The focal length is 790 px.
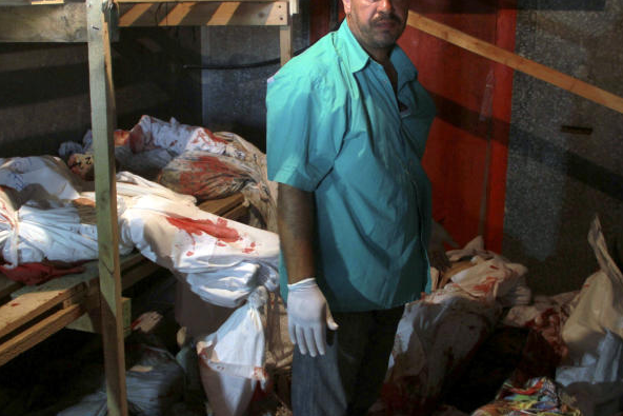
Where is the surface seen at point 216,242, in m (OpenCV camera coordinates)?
(-0.32, 0.12, 2.65)

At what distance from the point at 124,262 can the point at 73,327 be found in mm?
347

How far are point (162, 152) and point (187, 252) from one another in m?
1.20

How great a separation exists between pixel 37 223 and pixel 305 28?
8.19ft

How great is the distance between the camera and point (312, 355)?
2244 mm

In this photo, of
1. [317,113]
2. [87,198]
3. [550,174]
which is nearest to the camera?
[317,113]

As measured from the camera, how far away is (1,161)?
3.13 metres

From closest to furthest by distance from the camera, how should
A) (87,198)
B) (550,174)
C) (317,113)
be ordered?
(317,113) < (87,198) < (550,174)

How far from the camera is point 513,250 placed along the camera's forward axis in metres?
4.58

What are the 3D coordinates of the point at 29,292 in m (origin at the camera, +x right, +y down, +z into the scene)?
(-0.83, 0.25, 2.30)

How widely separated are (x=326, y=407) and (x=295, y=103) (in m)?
0.92

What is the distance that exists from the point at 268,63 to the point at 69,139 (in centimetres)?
141

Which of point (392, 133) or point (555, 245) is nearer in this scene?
point (392, 133)

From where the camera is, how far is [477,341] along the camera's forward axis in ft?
11.0

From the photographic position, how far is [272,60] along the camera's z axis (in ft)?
15.5

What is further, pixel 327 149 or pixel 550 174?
pixel 550 174

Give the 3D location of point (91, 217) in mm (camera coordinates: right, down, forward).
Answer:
(-737, 32, 2636)

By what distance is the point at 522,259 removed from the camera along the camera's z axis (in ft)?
15.0

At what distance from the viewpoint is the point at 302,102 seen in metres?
2.16

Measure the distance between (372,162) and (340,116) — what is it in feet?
0.53

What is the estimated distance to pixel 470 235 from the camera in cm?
464

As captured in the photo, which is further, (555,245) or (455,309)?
(555,245)

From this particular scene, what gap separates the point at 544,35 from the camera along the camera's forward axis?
13.9 ft
